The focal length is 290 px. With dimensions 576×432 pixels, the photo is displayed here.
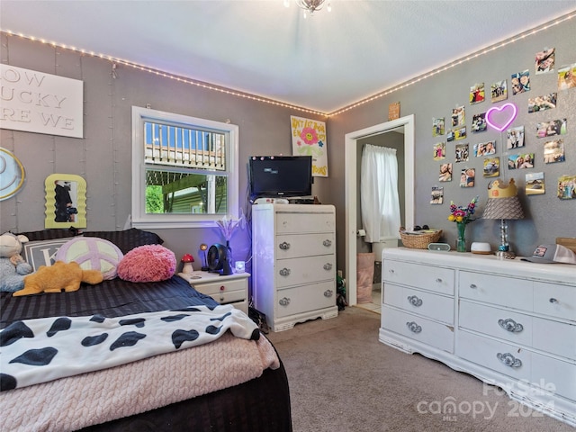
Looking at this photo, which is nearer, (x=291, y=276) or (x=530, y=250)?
(x=530, y=250)

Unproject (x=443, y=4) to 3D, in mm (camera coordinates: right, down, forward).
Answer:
(988, -1349, 1838)

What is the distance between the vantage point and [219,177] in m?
3.15

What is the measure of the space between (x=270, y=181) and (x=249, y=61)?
45.7 inches

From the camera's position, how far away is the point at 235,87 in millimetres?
3064

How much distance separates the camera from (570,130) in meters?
1.91

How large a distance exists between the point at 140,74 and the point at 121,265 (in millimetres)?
1729

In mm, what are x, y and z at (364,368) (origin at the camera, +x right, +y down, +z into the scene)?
(554, 1098, 2078)

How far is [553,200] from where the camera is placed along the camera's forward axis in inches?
77.2

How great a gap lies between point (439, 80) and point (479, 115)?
0.54m

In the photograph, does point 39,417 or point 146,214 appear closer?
point 39,417

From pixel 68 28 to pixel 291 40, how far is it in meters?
1.61

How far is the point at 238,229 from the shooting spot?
3150 mm

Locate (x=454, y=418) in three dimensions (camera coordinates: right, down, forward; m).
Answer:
(0.91, 1.10, 1.58)

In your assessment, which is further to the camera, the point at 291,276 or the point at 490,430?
the point at 291,276

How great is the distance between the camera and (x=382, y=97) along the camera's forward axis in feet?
10.3

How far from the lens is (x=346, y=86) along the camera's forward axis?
3037 millimetres

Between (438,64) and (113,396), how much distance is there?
3160mm

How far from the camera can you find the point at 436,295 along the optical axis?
2.16m

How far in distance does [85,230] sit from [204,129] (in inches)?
57.1

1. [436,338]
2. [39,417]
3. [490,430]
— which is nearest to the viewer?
[39,417]

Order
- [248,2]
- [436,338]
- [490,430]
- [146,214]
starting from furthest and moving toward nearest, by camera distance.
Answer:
[146,214]
[436,338]
[248,2]
[490,430]

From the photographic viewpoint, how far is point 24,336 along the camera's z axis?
0.96 metres
